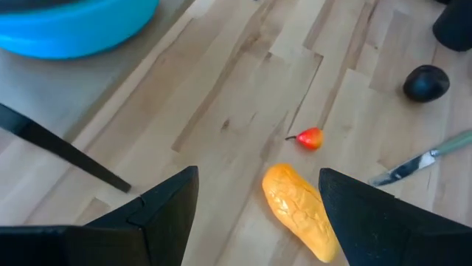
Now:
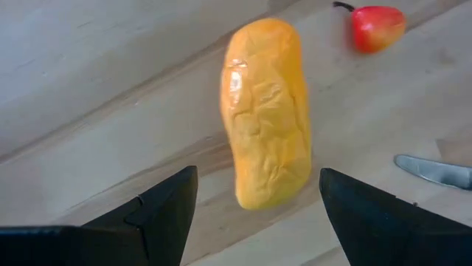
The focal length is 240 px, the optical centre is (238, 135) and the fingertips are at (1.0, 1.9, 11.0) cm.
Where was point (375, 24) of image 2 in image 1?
[310, 138]
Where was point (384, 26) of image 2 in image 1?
[315, 137]
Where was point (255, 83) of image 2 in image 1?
[290, 195]
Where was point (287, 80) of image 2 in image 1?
[301, 186]
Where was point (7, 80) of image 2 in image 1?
out of view
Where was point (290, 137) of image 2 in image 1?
[320, 207]
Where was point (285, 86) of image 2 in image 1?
[302, 189]
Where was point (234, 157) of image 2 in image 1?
[304, 236]
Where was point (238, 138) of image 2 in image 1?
[301, 225]
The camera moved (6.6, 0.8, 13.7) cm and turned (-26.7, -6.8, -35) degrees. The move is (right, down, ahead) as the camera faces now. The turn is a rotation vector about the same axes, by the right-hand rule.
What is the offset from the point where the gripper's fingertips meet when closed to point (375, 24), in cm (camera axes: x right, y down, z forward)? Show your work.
In image 1: (310, 138)
Lens distortion: small
Without the rotation = (310, 138) rotated by (26.7, 6.8, 35) degrees = (366, 81)
Parallax in y = 81 - 24 = 57 px
Pixels from centre = 81 - 135 = -54 px
Depth = (focal length · move down - pixels from centre · move ahead) / parallax = (240 · 0.8 - (-54) · 13.7) / 57 = (192 - (-739.8)) / 57 = 931.8 / 57 = 16.3 cm
Right of the camera ≈ 9.4 cm
Down from the camera ≈ -7.7 cm
Offset = (right, down, depth) - fingertips = (9.4, -7.7, 16.3) - (1.0, 1.9, 11.0) = (8.4, -9.6, 5.3) cm
Between the fingers? no
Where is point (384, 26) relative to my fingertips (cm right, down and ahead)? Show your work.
In image 1: (315, 137)
Lens distortion: small
Without the rotation = (315, 137) rotated by (26.7, 6.8, 35) degrees = (371, 83)
Parallax in y = 83 - 26 = 57 px
Pixels from centre = 83 - 135 = -52 px
Depth = (focal length · move down - pixels from centre · move ahead) / parallax = (240 · 0.8 - (-52) · 13.7) / 57 = (192 - (-712.4)) / 57 = 904.4 / 57 = 15.9 cm
Right of the camera ≈ 9.9 cm
Down from the camera ≈ -7.3 cm
Offset = (right, down, depth) - fingertips = (9.9, -7.3, 15.9) - (1.0, 1.9, 11.0) = (8.9, -9.2, 4.9) cm
Between the fingers? no
